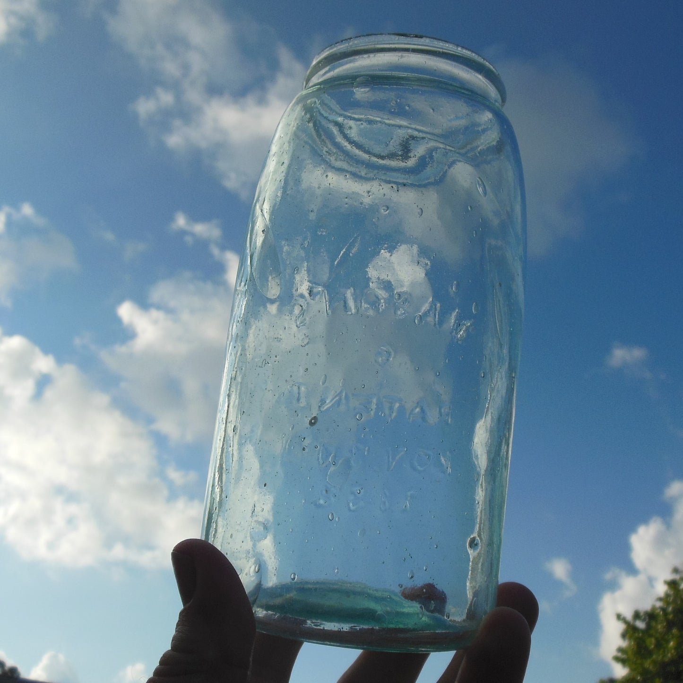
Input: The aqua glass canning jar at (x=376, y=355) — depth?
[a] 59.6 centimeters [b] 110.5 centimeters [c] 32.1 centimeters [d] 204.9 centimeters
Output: [c] 32.1 centimeters
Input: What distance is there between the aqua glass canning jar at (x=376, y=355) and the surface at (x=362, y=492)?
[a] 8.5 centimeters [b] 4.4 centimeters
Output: [b] 4.4 centimeters
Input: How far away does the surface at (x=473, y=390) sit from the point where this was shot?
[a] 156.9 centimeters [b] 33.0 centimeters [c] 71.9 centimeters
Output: [b] 33.0 centimeters
